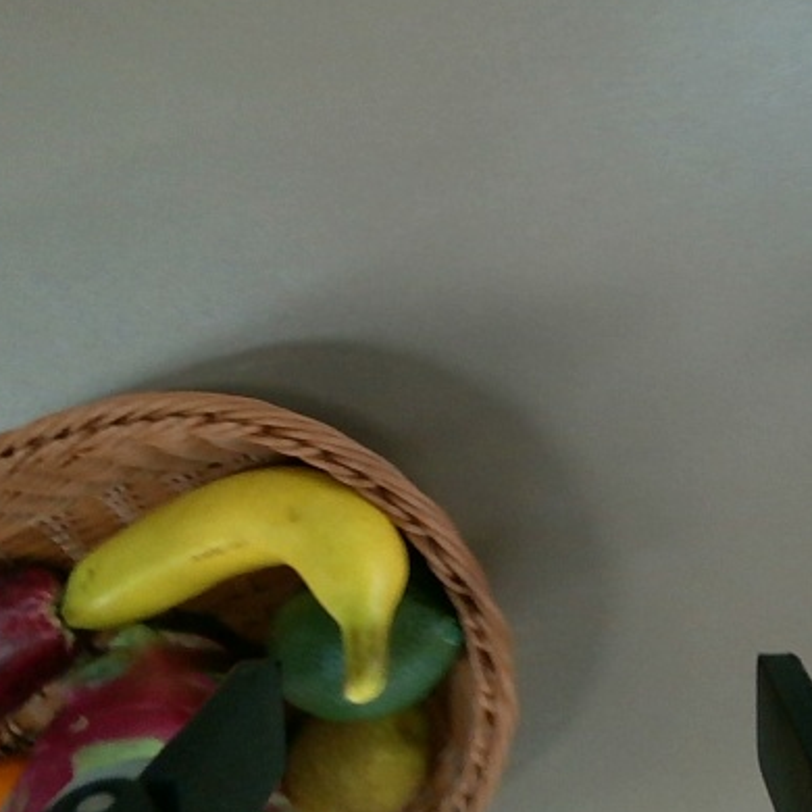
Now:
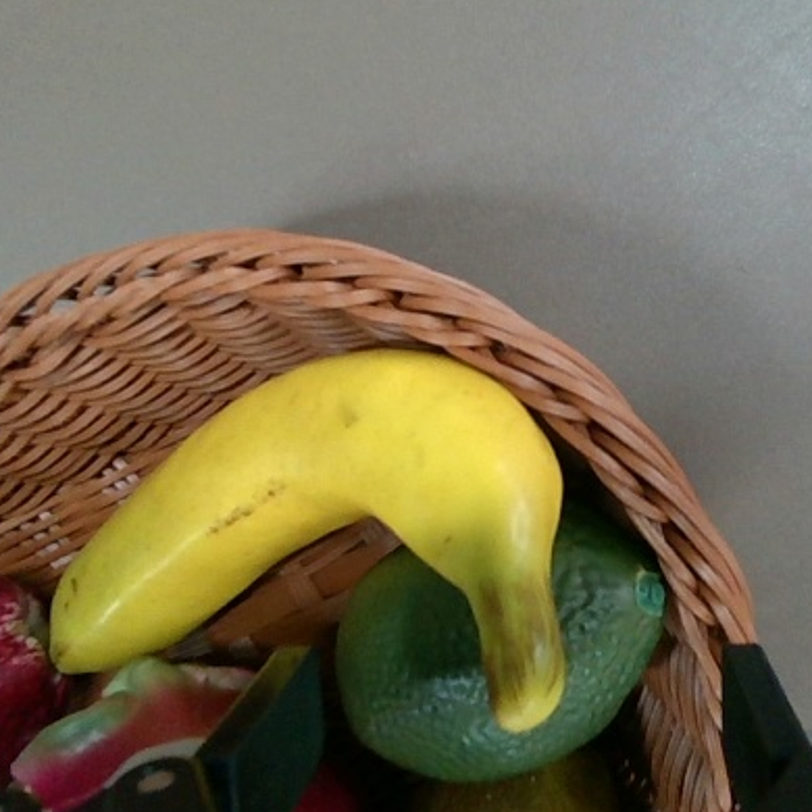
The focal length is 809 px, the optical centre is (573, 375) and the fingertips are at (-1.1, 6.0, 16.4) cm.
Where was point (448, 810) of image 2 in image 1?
[324, 733]
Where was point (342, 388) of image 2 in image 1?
[290, 496]
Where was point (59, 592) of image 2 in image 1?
[75, 573]
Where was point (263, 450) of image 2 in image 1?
[236, 520]
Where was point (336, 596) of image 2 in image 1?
[268, 592]
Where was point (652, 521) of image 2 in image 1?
[457, 593]
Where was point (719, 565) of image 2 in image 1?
[492, 621]
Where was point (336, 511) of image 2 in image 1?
[274, 561]
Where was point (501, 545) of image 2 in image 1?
[363, 608]
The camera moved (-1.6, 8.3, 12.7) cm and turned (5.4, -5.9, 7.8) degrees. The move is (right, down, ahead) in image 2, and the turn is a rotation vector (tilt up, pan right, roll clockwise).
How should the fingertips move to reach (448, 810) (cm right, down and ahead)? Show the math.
Match in image 1: (324, 733)
Lens distortion: small, but the parallax is too slight for a reliable depth
Depth by eye ≈ 19.3 cm
Right of the camera = (x − centre x) × depth / focal length = (448 − 573) × 19.3 / 809 = -3.0 cm
Down from the camera = (y − centre y) × depth / focal length = (810 − 375) × 19.3 / 809 = 10.4 cm
From the fingertips = (right, down, depth) − fingertips = (-3.0, 10.4, 19.3) − (-1.1, 6.0, 16.4) = (-1.9, 4.4, 2.9) cm
Between the fingers? no
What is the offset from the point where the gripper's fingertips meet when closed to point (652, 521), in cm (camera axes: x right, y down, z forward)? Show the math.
Match in image 1: (457, 593)
Lens distortion: small
With the camera's turn undone = (457, 593) rotated by (-5.4, 5.9, -7.8) degrees = (575, 684)
Disparity in y = 684 − 521 = 163 px
Pixels from centre = 684 − 375 = 309 px
Depth = (focal length × move down − pixels from centre × move ahead) / disparity = (809 × 8.3 − 309 × 12.7) / 163 = (6714.7 − 3924.3) / 163 = 2790.4 / 163 = 17.1 cm
Right of the camera = (x − centre x) × depth / focal length = (652 − 573) × 17.1 / 809 = 1.7 cm
Down from the camera = (y − centre y) × depth / focal length = (521 − 375) × 17.1 / 809 = 3.1 cm
From the fingertips = (right, down, depth) − fingertips = (1.7, 3.1, 17.1) − (-1.1, 6.0, 16.4) = (2.8, -2.9, 0.7) cm
Between the fingers? no
